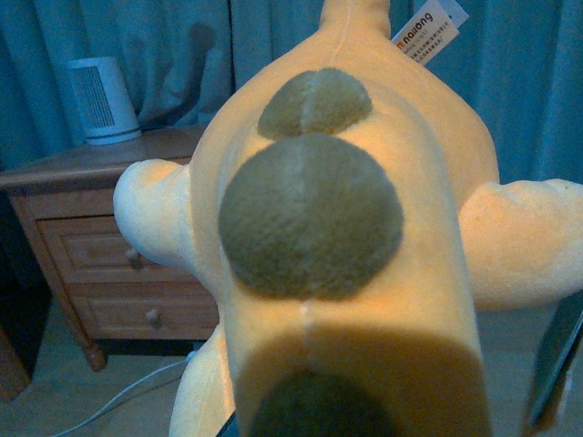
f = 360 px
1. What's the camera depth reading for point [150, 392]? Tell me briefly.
Around 808 mm.
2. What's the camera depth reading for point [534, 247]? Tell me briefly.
Around 104 mm.
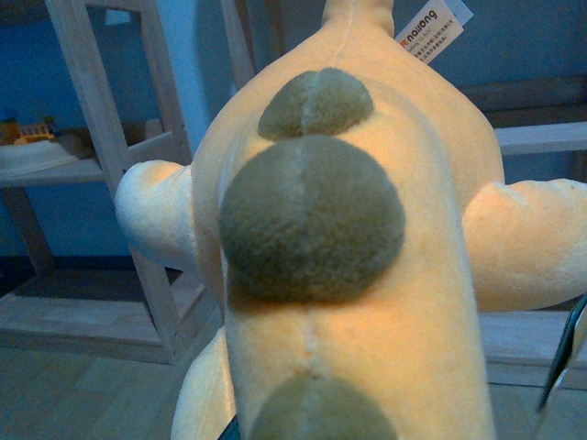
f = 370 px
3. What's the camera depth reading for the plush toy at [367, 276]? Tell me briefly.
Around 59 mm.
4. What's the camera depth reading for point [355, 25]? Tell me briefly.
Around 149 mm.
